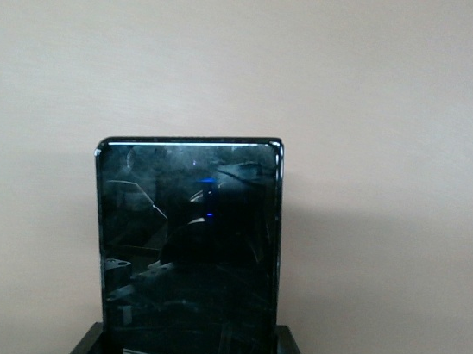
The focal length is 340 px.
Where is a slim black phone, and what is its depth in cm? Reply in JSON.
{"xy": [189, 206], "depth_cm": 12.1}
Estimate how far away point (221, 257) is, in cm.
12.3
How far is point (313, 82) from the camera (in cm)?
19.3
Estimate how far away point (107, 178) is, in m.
0.12
